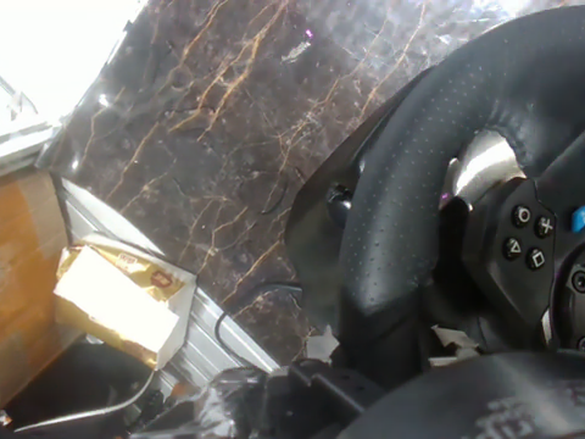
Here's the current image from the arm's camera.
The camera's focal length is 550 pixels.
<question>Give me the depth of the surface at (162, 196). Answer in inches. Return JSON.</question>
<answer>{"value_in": 20}</answer>
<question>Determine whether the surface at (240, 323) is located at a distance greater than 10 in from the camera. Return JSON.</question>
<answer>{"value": true}</answer>
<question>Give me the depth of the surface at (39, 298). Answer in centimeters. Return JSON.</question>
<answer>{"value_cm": 52}</answer>
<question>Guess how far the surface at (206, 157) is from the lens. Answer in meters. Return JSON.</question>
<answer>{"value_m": 0.48}</answer>
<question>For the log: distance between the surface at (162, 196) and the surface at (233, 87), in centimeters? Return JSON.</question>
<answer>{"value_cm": 13}</answer>
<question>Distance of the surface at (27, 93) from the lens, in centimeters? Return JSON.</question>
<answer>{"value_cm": 52}</answer>
